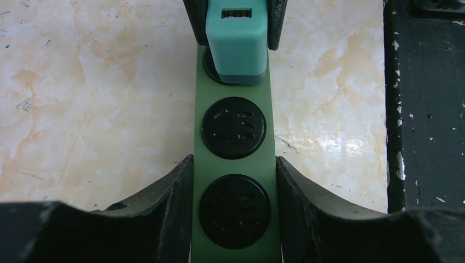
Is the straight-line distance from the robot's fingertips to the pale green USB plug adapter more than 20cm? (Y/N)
N.
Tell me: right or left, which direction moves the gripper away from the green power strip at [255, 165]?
Left.
